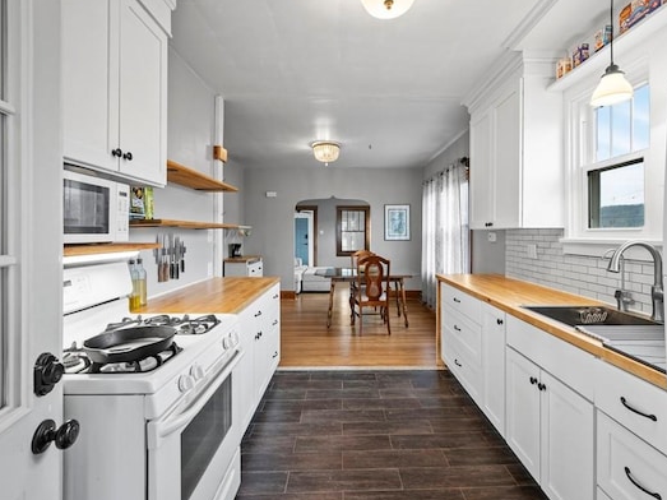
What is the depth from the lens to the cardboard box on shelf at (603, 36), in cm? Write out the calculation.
Edge pixels: (609, 25), (595, 51)
Actual span across the line of sight ≈ 16.8 cm
Span in the image = √((609 - 595)² + (51 - 25)²) = 30 px
Focal length ≈ 360 px
Distance from the camera = focal length · actual span / span in the image = 360 · 16.8 / 30 = 201.6 cm
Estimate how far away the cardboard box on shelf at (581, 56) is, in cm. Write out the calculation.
Edge pixels: (588, 43), (574, 66)
Actual span across the line of sight ≈ 16.9 cm
Span in the image = √((588 - 574)² + (66 - 43)²) = 27 px
Distance from the camera = focal length · actual span / span in the image = 360 · 16.9 / 27 = 225.3 cm
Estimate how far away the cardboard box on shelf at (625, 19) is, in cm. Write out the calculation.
Edge pixels: (627, 4), (623, 32)
Actual span across the line of sight ≈ 14.4 cm
Span in the image = √((627 - 623)² + (32 - 4)²) = 28 px
Distance from the camera = focal length · actual span / span in the image = 360 · 14.4 / 28 = 185.1 cm
